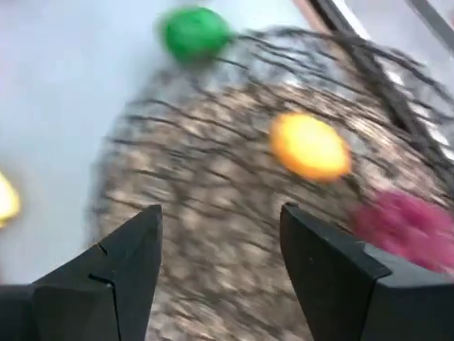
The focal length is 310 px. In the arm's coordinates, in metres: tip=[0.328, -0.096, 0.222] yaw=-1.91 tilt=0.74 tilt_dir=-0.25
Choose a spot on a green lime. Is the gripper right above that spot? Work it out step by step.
Green lime: pixel (195, 29)
Where the gripper would land: (226, 264)
Gap right in the image ≈ -0.028 m
Gap up in the image ≈ 0.242 m
Image right, in the arm's axes = (cos(yaw), sin(yaw)) = (cos(-1.91), sin(-1.91)) = (-0.333, -0.943)
Image up, in the arm's axes = (-sin(yaw), cos(yaw)) = (0.943, -0.333)
Move = gap right · image right + gap up · image up = -0.028 · (-0.333, -0.943) + 0.242 · (0.943, -0.333) = (0.238, -0.054) m
New position = tip + move = (0.328, -0.096) + (0.238, -0.054) = (0.566, -0.150) m
Distance to move = √(0.238² + (-0.054)²) = 0.244 m
Lined up (within 0.02 m)? 0.244 ≥ 0.02, so no
